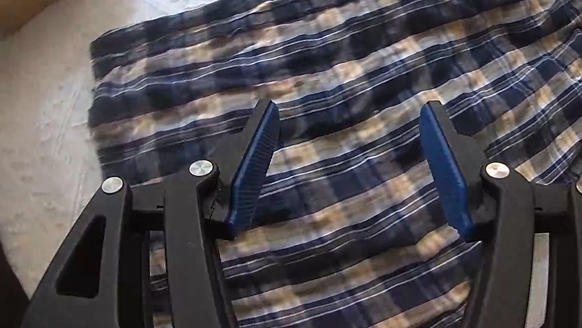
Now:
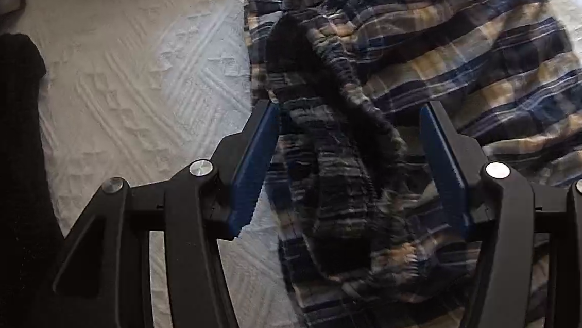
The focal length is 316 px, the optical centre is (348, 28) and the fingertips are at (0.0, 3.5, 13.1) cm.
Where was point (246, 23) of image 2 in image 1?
[93, 84]
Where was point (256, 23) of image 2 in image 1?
[96, 84]
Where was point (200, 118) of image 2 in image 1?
[73, 181]
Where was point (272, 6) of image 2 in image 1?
[113, 63]
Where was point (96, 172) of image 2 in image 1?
[23, 228]
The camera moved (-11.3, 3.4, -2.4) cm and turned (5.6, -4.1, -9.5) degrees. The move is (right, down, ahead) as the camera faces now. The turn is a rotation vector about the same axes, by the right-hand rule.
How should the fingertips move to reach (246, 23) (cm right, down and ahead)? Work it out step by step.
In image 1: (93, 84)
Lens distortion: too large to triangulate
Depth by eye ≈ 20.6 cm
Right of the camera ≈ -6.9 cm
Down from the camera ≈ -0.3 cm
Offset = (right, down, depth) - fingertips = (-6.9, -0.3, 20.6) - (0.0, 3.5, 13.1) = (-6.9, -3.8, 7.5) cm
Between the fingers? no
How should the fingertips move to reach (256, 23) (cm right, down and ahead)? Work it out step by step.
In image 1: (96, 84)
Lens distortion: too large to triangulate
Depth by eye ≈ 19.8 cm
Right of the camera ≈ -6.0 cm
Down from the camera ≈ -0.3 cm
Offset = (right, down, depth) - fingertips = (-6.0, -0.3, 19.8) - (0.0, 3.5, 13.1) = (-6.0, -3.8, 6.7) cm
Between the fingers? no
